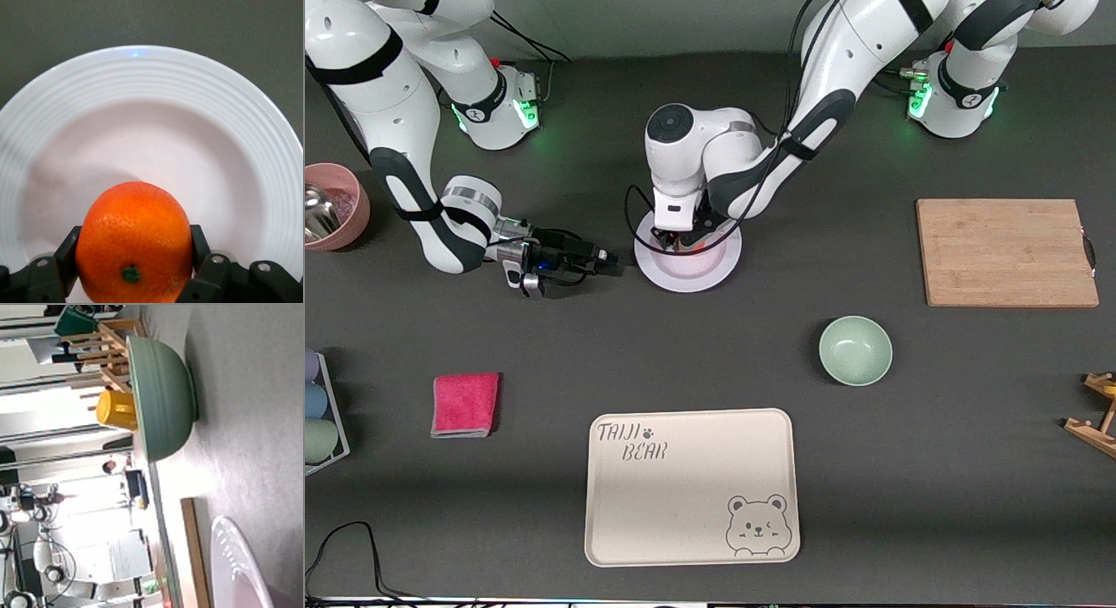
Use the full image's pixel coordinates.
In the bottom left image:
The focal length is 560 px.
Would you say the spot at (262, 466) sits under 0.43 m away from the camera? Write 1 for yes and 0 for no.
1
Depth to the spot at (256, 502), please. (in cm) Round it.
About 36 cm from the camera.
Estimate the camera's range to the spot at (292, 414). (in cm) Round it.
Close to 26 cm.
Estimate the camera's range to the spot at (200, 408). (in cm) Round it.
Depth: 55 cm.
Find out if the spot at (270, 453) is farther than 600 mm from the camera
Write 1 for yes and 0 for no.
0
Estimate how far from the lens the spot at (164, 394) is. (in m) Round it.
Roughly 0.55 m.
